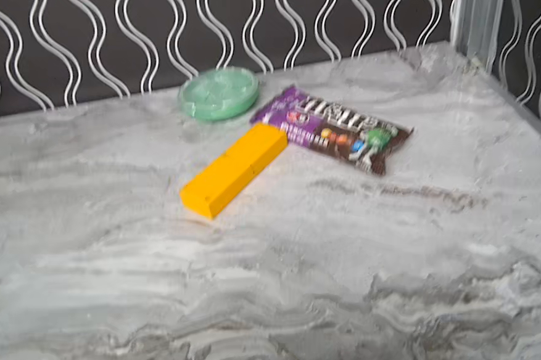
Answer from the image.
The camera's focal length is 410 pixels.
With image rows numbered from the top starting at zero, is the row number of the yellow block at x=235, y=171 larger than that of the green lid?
yes
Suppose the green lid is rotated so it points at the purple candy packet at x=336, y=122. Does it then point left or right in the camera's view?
right
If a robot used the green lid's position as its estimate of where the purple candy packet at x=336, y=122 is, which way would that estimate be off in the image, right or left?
left
